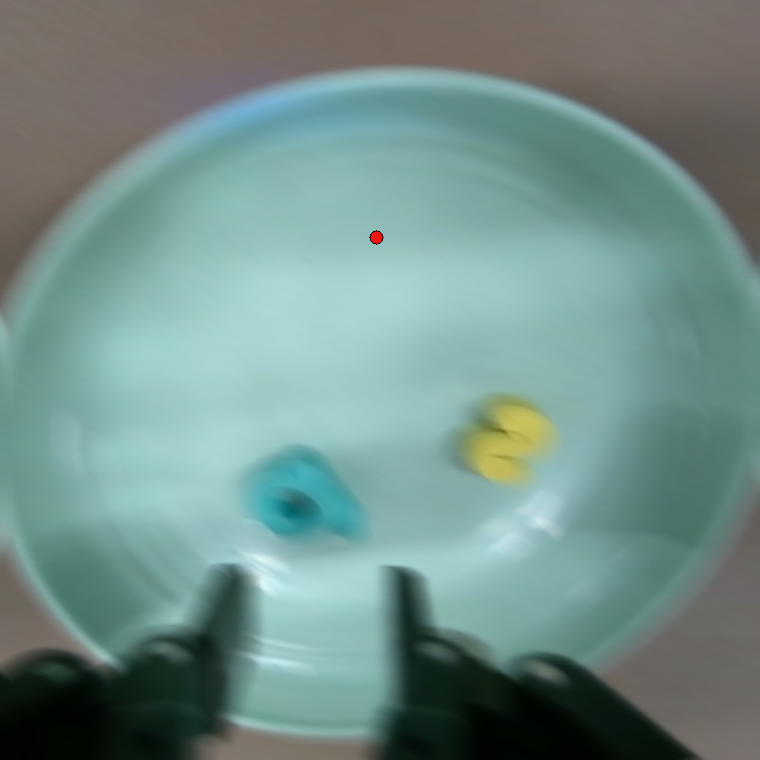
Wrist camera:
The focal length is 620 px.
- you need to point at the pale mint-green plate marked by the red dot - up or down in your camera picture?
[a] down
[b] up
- b
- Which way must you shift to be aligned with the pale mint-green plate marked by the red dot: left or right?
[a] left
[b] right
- b
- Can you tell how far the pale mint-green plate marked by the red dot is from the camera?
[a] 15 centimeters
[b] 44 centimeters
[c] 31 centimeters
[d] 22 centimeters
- a
